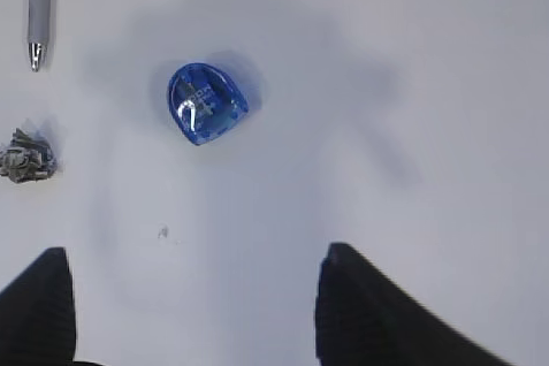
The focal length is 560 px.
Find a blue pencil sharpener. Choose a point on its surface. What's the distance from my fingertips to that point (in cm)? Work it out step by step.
Where the fingertips would meet: at (190, 261), depth ≈ 12.1 cm
Blue pencil sharpener: at (208, 104), depth ≈ 29.2 cm
Ahead = object depth - fingertip depth = 29.2 - 12.1 = 17.1 cm
Right of the fingertips ≈ 0.8 cm
Down from the fingertips ≈ -4.6 cm
Total distance = √(ahead² + right² + down²) = √(17.1² + 0.8² + (-4.6)²) = 17.7 cm
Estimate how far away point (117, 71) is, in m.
0.324
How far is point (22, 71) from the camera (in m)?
0.341
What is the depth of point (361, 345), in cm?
9.3
